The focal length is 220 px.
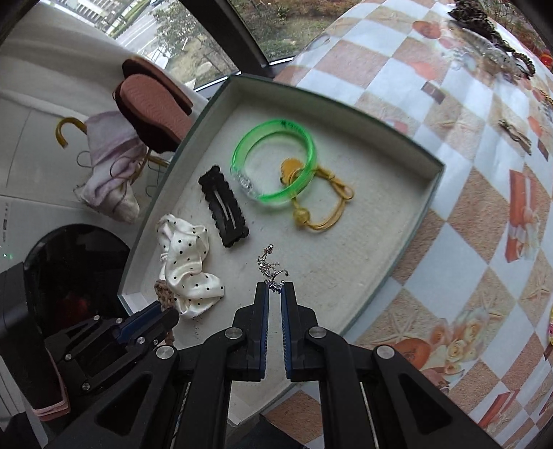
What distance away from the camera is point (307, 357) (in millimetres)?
66

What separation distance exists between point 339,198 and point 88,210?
0.670 metres

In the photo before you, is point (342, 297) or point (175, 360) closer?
point (175, 360)

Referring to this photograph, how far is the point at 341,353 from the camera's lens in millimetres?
62

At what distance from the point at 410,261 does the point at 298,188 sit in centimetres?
10.8

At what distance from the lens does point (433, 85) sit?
0.153m

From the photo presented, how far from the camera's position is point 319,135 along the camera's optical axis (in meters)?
0.182

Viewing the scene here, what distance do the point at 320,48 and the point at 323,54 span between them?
0.56 inches

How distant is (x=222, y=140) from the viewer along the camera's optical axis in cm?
21.7

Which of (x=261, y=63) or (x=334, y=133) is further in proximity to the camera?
(x=261, y=63)

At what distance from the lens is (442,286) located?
0.463ft

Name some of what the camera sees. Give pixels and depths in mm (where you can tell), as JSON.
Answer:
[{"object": "checked tablecloth", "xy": [459, 241], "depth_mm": 140}, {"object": "yellow cord bracelet", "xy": [322, 208]}, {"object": "clear green bangle", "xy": [275, 158]}, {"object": "black scalloped hair clip", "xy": [223, 212], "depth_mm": 197}, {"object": "shallow white box", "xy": [416, 212]}]

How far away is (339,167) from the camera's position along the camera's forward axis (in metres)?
0.175

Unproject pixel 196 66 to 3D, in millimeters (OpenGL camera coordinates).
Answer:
(-663, 1346, -1437)

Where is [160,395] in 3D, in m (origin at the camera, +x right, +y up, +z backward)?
(-0.031, -0.046, -0.040)

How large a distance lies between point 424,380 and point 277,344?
0.152 metres

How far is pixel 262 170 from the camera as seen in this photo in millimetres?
196

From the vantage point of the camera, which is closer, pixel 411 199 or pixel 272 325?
pixel 411 199
